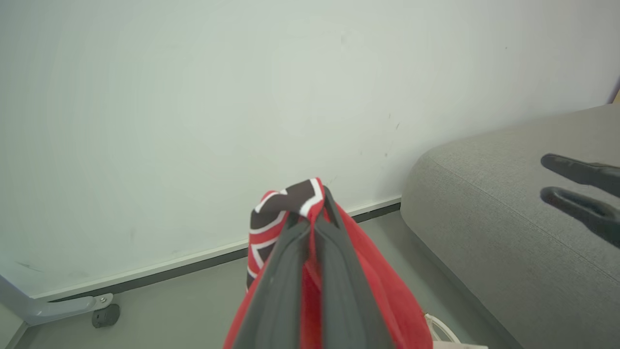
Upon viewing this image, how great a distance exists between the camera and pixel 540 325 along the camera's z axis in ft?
1.262

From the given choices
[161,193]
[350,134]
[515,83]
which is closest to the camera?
[161,193]

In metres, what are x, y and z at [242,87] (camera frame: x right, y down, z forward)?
(-0.157, -0.223, 0.525)

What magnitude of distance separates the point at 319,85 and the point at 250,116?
189mm

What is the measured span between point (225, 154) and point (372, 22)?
0.481m

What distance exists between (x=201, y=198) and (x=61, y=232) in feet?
1.141

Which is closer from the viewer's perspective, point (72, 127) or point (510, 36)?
point (72, 127)

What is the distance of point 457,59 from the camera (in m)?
0.667

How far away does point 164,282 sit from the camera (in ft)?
2.300

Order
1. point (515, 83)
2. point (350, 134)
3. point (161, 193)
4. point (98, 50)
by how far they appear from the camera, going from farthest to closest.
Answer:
point (515, 83), point (350, 134), point (161, 193), point (98, 50)

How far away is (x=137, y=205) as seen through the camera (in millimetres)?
576

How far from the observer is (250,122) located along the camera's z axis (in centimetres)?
56.9

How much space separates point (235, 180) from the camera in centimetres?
63.1

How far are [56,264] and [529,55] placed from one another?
1581mm

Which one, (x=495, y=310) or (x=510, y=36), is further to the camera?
(x=510, y=36)

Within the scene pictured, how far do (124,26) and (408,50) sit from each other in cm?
64.0

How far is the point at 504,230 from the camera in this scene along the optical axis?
43.3cm

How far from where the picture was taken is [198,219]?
652 mm

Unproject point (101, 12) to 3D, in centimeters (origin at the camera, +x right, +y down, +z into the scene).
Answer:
(-37.6, -31.0, 38.3)

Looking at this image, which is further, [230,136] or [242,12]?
[230,136]

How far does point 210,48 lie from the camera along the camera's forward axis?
1.538 ft

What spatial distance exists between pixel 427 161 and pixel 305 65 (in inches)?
15.55

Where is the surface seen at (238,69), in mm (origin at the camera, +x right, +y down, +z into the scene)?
(-161, -256, 504)
